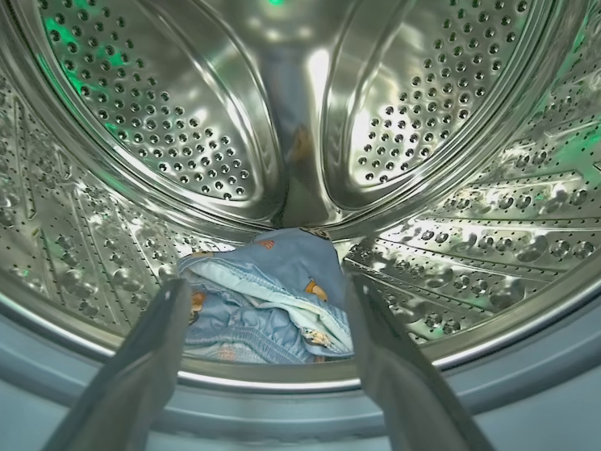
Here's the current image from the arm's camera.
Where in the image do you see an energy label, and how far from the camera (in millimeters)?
No energy label in view, so I can't say.
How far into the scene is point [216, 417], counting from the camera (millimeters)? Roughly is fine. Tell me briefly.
The z-distance from the camera to point [216, 417] is 179mm.
